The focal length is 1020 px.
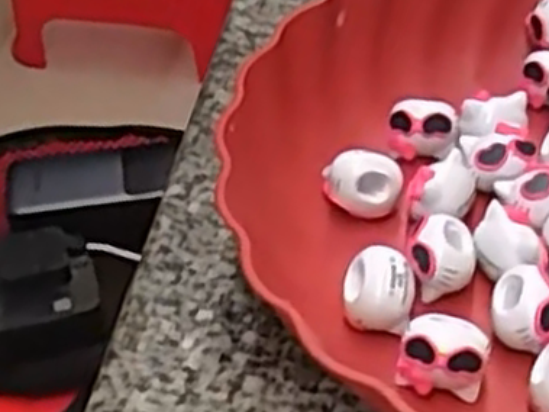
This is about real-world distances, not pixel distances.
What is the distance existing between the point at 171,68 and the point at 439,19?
1.43 m

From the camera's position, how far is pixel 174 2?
5.675 ft

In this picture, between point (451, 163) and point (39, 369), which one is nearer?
point (451, 163)

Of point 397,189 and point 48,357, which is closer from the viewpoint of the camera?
point 397,189

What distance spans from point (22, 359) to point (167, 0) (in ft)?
3.80

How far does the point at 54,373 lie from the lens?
64.5 centimetres

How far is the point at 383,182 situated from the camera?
344mm

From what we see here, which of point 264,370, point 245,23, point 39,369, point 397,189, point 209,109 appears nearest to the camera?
point 264,370

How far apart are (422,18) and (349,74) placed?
4.6 centimetres

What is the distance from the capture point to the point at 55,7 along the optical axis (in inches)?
70.10

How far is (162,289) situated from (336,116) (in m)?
0.09

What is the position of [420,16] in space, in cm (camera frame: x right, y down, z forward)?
(5.8, -7.5, 39.9)

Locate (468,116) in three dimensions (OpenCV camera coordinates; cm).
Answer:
(7.0, -3.2, 36.3)

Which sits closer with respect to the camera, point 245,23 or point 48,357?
point 245,23

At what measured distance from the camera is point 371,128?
1.215 ft

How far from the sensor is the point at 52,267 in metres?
0.65

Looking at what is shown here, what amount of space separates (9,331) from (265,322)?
1.206 ft

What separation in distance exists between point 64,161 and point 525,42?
401 millimetres

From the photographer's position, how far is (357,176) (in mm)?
343

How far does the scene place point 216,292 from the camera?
0.34 metres

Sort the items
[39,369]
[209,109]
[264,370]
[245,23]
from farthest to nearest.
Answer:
[39,369] > [245,23] > [209,109] > [264,370]

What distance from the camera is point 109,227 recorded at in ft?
2.23

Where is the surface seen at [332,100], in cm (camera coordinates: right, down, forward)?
(2.1, -3.8, 37.2)
